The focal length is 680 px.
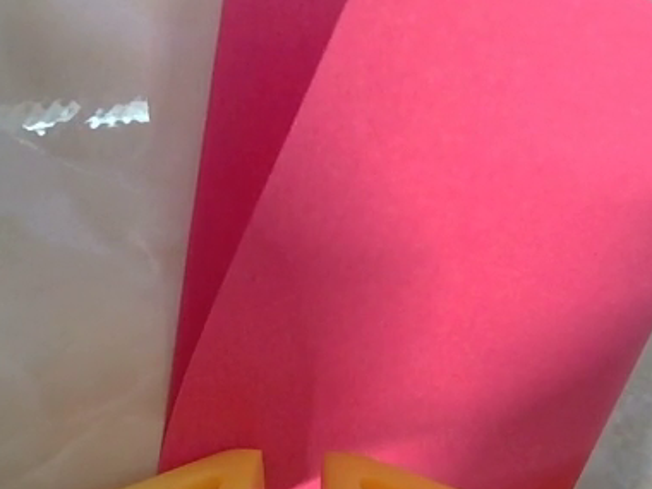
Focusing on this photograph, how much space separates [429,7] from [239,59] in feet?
0.10

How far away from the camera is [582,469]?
0.15 meters

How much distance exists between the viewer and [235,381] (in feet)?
0.29

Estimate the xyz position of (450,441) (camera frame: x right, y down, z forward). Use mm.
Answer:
(22, 35, 121)

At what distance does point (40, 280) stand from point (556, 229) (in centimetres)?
9.3

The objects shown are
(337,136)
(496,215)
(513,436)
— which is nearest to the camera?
(337,136)

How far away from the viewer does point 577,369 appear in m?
0.14

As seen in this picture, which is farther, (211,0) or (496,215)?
(496,215)

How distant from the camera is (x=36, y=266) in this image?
0.07 m

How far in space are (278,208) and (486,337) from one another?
52mm

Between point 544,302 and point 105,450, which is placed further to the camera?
point 544,302

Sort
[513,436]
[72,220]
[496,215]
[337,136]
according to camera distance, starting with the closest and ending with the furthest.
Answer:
1. [72,220]
2. [337,136]
3. [496,215]
4. [513,436]

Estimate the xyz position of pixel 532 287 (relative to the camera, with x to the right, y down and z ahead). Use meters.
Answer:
(0.038, 0.008, 0.127)

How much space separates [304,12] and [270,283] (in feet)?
0.11

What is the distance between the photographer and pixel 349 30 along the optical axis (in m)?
0.09

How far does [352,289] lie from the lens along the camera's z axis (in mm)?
98

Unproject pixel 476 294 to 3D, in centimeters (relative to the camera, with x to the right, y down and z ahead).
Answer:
(2.5, 0.8, 11.6)

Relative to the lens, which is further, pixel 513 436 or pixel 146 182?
pixel 513 436

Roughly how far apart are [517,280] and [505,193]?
0.70 inches

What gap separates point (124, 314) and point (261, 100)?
3.0cm

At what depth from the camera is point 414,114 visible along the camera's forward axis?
0.10 metres

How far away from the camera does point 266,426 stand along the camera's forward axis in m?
0.09

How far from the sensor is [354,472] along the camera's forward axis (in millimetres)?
82
